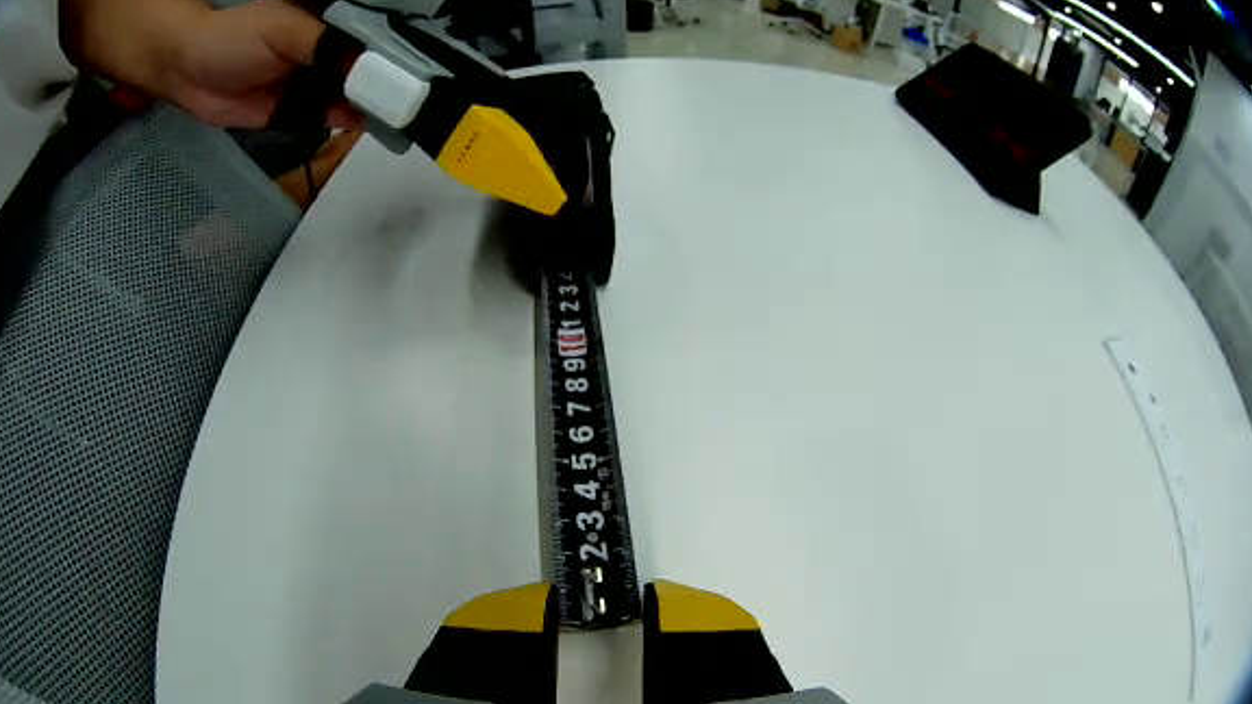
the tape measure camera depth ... 0.116 meters
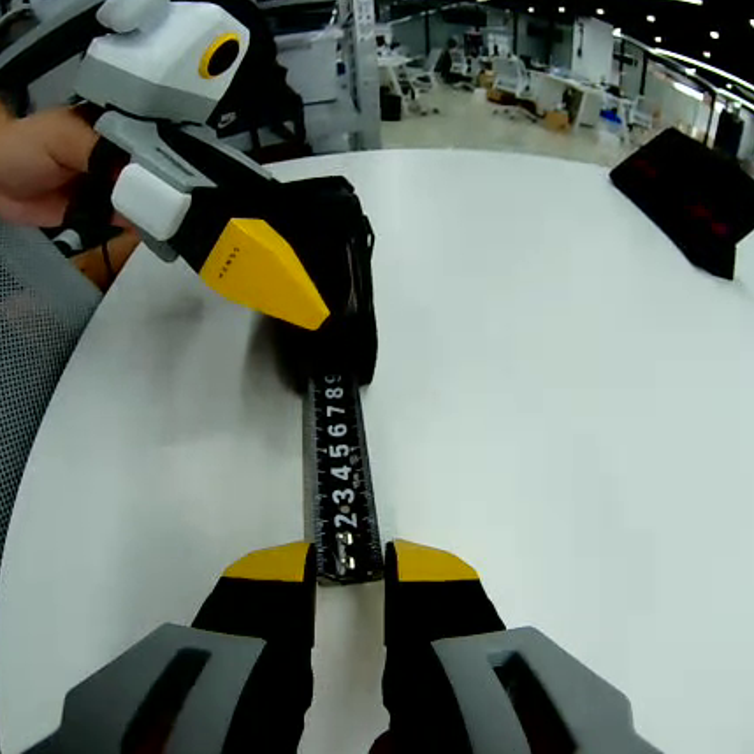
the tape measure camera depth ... 0.137 meters
